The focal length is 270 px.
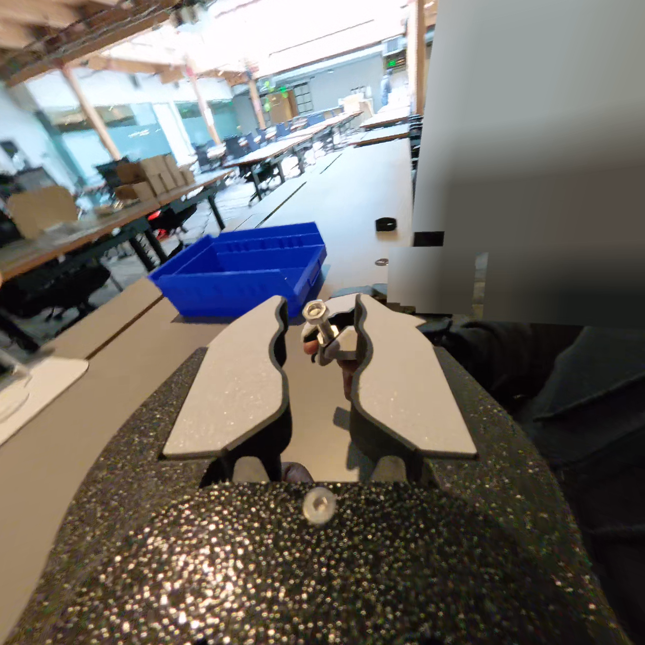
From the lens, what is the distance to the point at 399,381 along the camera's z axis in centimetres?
8.2

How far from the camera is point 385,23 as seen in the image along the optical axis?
4.773 meters

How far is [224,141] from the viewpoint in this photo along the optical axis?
13.889 ft

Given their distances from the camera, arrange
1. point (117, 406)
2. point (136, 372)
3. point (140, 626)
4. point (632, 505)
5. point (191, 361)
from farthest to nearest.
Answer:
1. point (136, 372)
2. point (117, 406)
3. point (632, 505)
4. point (191, 361)
5. point (140, 626)

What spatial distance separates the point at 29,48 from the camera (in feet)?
15.427

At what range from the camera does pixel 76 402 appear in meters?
0.422

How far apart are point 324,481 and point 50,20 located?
26.496ft

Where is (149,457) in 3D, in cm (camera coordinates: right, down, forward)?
(-3.9, 3.0, 6.1)

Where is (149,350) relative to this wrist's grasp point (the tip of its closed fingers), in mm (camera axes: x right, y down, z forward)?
(-318, 61, 353)

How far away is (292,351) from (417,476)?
36.5 cm

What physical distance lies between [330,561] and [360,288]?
225 mm

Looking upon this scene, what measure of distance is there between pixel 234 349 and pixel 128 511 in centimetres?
4.9

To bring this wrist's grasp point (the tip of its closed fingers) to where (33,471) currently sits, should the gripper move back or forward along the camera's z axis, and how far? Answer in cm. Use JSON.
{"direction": "forward", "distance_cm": 19.3}

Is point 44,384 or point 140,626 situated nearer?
point 140,626

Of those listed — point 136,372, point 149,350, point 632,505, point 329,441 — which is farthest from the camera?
point 149,350

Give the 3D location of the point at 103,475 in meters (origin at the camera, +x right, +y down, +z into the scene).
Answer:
(-0.047, 0.032, 0.058)

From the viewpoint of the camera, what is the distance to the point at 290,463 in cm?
28.5

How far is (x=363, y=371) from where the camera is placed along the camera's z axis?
0.278 feet

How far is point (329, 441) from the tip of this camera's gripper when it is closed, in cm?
20.8

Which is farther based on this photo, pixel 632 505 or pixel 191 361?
pixel 632 505

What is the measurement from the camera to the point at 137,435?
65 millimetres

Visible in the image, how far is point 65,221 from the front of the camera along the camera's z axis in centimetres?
166.1

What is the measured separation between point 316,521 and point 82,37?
26.371 ft

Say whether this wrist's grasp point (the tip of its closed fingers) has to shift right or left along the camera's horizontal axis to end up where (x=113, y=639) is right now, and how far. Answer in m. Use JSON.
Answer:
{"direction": "left", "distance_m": 0.028}

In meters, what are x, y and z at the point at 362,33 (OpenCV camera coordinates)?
(0.729, -5.245, 4.916)

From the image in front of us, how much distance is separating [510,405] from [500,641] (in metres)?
0.301

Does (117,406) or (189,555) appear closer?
(189,555)
